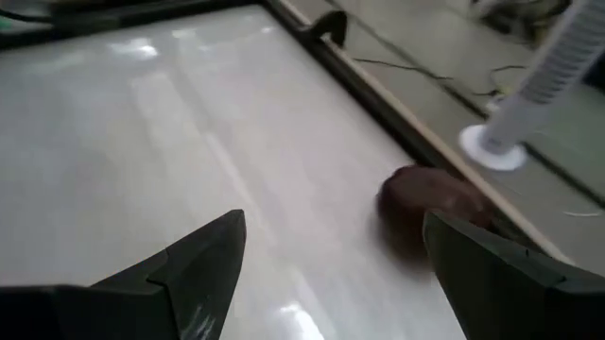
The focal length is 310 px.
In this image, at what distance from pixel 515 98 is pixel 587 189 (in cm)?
66.1

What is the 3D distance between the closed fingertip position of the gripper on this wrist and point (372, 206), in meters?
0.18

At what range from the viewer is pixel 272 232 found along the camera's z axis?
0.26m

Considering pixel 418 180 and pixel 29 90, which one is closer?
pixel 418 180

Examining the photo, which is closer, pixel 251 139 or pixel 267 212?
pixel 267 212

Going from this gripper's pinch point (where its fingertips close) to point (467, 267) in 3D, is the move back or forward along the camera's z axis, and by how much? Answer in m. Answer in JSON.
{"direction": "back", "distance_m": 0.029}

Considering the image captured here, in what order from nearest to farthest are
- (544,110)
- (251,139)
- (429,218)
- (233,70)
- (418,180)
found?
(429,218)
(418,180)
(251,139)
(233,70)
(544,110)

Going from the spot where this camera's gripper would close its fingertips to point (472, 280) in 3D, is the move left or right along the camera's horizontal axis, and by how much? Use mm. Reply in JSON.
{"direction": "right", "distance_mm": 32}

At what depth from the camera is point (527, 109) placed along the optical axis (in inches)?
45.91

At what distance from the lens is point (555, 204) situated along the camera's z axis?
1360 millimetres

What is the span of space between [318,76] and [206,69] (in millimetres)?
143

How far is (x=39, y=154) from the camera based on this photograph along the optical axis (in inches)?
11.51

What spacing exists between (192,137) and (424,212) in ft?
0.77

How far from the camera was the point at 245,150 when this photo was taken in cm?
31.1

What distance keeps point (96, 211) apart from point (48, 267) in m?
0.05

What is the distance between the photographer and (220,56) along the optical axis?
41.1 cm

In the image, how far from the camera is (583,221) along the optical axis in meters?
1.31

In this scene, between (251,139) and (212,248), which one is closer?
(212,248)

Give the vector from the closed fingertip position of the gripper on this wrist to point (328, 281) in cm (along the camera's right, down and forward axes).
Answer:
(0.6, 6.5, 12.6)

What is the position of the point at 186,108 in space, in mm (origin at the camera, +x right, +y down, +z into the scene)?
(-135, -73, 344)

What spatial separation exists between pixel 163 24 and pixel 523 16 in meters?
2.95

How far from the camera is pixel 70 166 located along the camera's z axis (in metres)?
0.28

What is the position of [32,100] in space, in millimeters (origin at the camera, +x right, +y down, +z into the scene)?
(-304, -80, 337)

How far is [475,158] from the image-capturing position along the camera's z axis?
1.39 metres

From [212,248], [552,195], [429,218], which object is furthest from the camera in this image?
[552,195]

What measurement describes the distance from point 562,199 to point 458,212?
1580mm

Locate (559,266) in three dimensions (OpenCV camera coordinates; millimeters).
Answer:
(54, 20, 65)
